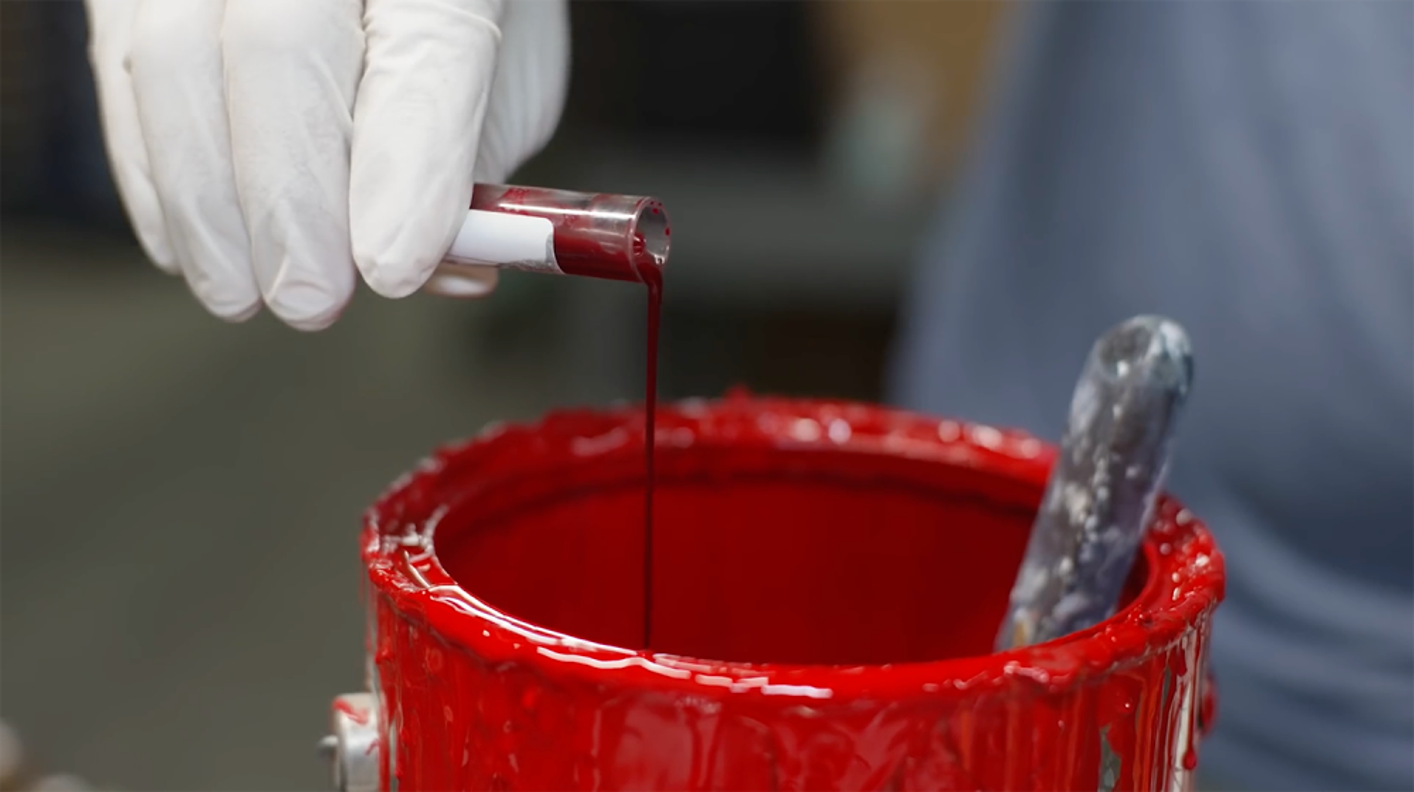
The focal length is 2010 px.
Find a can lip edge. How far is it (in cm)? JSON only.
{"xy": [686, 676], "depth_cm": 37.4}
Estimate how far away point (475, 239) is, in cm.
45.2
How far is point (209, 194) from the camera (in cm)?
49.8
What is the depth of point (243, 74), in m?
0.477
